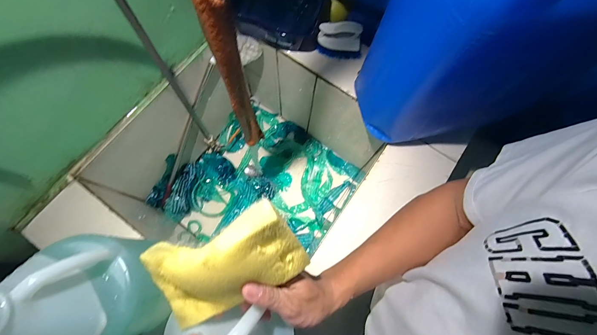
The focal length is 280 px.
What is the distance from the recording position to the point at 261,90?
3.315ft

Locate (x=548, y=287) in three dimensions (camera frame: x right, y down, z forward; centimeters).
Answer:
(15.8, 7.6, 17.8)

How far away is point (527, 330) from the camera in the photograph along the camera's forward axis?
0.181m

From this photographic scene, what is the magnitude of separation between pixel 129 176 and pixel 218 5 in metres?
0.741

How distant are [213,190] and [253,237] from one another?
2.428 feet

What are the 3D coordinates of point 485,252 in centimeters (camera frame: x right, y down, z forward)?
(15.6, 7.1, 23.4)

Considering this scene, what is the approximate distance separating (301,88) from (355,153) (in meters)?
0.318

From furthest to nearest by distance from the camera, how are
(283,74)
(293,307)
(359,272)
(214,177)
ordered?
(283,74) > (214,177) > (359,272) > (293,307)

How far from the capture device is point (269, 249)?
0.240 m

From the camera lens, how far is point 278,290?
273 millimetres

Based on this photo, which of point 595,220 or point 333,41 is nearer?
point 595,220

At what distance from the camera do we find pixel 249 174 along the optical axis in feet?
3.121

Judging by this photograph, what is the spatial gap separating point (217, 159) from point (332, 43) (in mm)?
521

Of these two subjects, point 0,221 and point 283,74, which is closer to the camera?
point 0,221

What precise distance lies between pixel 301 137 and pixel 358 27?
0.445m

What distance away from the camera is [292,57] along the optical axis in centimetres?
66.2

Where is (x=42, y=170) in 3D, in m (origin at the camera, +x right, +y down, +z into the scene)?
(-0.463, 0.006, 0.510)

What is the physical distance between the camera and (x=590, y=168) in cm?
20.0

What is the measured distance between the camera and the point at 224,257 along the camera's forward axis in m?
0.222

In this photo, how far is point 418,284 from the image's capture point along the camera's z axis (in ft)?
1.018

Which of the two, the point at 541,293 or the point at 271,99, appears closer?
the point at 541,293

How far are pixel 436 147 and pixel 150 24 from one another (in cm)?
63.0

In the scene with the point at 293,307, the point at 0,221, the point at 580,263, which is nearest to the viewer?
the point at 580,263
